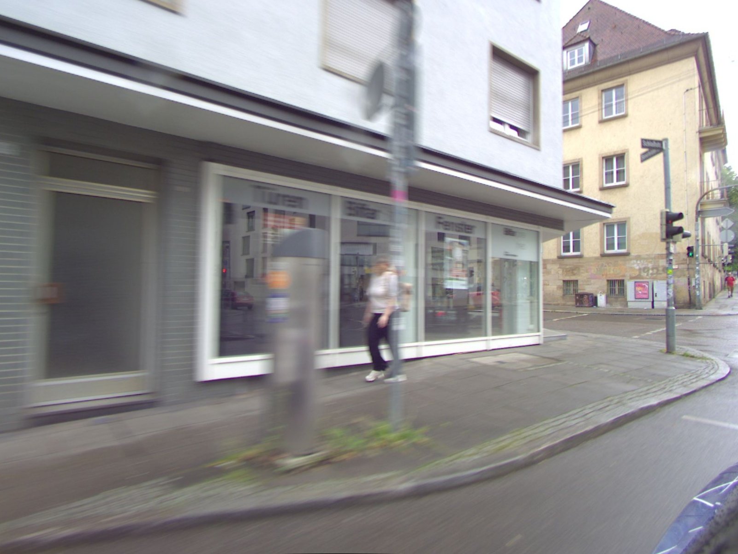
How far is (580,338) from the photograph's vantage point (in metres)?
10.8

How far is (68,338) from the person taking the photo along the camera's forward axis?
4504mm

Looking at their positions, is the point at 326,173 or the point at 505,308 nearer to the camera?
the point at 326,173

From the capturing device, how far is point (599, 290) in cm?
2740

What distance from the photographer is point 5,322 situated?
12.9 ft

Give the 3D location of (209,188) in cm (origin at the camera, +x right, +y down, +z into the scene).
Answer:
(-183, -97, 513)

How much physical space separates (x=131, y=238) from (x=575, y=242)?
31362mm

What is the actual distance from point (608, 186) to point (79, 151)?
2842 cm

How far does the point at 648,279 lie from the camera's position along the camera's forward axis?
83.4 feet

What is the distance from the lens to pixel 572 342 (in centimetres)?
998

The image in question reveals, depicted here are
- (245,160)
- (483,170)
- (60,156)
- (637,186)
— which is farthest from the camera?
(637,186)

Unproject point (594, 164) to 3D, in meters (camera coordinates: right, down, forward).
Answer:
(13.23, -6.36, 27.76)

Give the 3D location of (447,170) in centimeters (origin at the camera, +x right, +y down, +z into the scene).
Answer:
(113, -149, 673)

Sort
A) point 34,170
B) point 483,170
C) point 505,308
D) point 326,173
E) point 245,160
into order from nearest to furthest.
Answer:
point 34,170
point 245,160
point 326,173
point 483,170
point 505,308

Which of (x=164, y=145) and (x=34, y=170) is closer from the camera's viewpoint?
(x=34, y=170)

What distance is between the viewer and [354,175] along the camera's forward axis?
21.7 ft

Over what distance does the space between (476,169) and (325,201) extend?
243cm

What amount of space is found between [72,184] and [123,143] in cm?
66

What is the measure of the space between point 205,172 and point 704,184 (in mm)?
28744

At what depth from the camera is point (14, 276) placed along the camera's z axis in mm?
3997

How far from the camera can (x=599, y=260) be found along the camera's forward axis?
27.5 m

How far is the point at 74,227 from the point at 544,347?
7.92 meters

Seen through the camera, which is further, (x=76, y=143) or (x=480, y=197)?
(x=480, y=197)
